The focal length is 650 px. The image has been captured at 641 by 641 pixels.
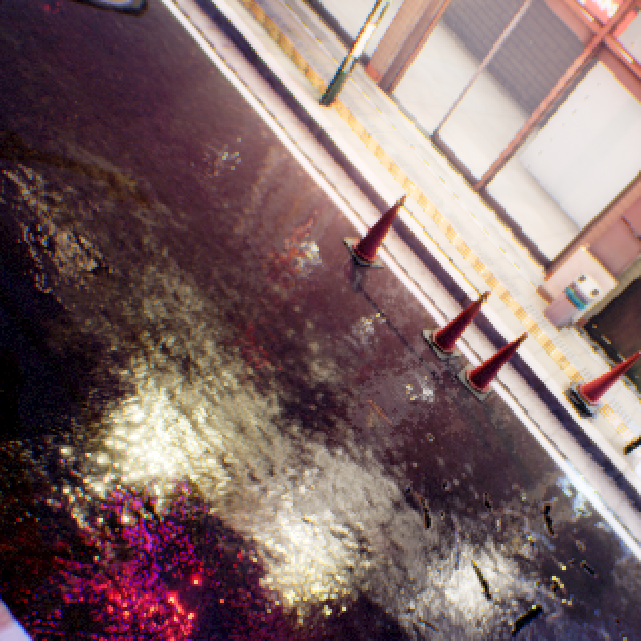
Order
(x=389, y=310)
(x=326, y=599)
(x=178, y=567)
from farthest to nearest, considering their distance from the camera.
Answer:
1. (x=389, y=310)
2. (x=326, y=599)
3. (x=178, y=567)

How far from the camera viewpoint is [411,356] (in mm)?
6559

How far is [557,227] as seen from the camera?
36.3 feet

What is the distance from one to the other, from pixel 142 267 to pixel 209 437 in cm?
160

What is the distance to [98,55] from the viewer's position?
7.32m

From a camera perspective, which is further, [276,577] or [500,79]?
[500,79]

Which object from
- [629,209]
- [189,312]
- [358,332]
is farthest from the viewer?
[629,209]

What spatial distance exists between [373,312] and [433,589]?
3.00 meters

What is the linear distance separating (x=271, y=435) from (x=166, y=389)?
2.65ft

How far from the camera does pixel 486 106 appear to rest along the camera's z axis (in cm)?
1351

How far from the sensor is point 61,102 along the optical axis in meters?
6.48

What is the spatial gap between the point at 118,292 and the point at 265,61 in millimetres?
4857

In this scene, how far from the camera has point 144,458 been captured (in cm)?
430

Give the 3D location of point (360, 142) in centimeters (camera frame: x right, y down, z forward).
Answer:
(60, -225, 887)

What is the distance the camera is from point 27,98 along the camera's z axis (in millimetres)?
6268

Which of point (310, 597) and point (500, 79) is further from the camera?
point (500, 79)

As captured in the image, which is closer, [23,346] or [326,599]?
[326,599]

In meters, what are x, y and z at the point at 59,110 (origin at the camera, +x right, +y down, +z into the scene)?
(-2.15, -1.74, 6.38)

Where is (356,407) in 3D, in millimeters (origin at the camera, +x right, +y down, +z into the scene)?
(341, 779, 5625)

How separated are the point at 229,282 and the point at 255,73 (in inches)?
162

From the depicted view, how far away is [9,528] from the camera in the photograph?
11.9ft

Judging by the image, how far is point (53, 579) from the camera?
3.54 m

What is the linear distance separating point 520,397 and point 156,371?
4125 mm
